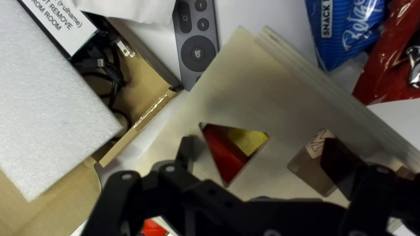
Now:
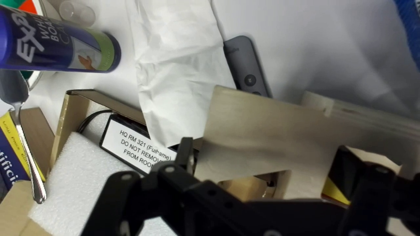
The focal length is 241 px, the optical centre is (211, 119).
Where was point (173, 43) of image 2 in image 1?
out of view
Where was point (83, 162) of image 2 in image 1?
out of view
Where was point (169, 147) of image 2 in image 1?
[82, 12]
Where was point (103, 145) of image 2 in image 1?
out of view
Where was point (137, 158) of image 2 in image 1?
[42, 9]
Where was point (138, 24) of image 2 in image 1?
out of view
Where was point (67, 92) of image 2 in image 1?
out of view
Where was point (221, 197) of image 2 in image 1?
on the gripper
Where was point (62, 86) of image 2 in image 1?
out of view
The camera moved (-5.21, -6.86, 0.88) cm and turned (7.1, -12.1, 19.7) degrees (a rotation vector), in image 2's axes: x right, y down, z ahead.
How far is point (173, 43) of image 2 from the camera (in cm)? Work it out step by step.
In image 1: out of view, so can't triangulate
Depth by eye: about 27.5 cm
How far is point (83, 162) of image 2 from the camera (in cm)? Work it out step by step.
In image 1: out of view, so can't triangulate
Depth by eye: about 28.5 cm
